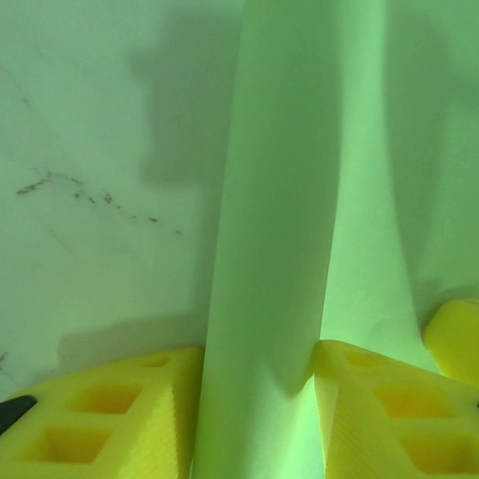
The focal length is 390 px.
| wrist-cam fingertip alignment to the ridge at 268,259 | right 0.1 inches / up 1.0 inches |
